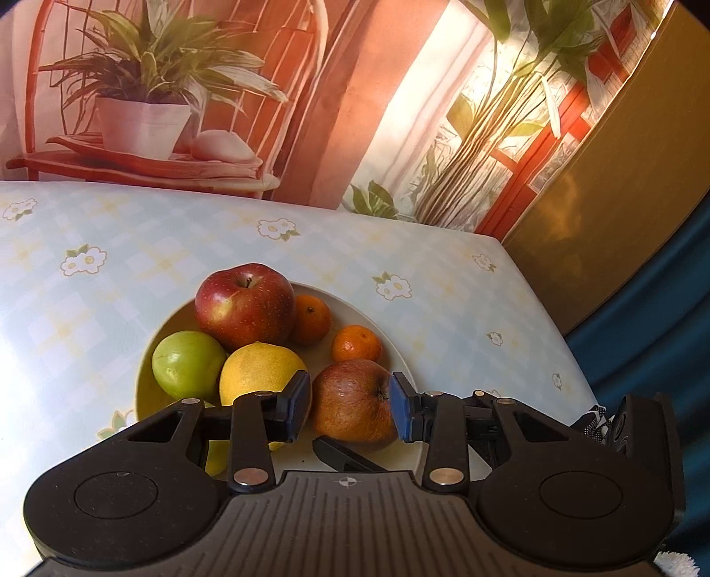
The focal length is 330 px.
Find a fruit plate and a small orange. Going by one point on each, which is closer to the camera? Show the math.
Fruit plate: pixel (400, 455), depth: about 19.6 cm
Small orange: pixel (353, 341), depth: about 22.5 cm
Depths: 19.6 < 22.5
Answer: fruit plate
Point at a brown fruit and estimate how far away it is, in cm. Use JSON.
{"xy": [351, 399], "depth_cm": 17.1}
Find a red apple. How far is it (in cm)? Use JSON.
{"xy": [247, 303], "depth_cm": 17.9}
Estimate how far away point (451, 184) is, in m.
0.499
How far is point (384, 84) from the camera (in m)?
0.346
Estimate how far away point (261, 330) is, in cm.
18.3
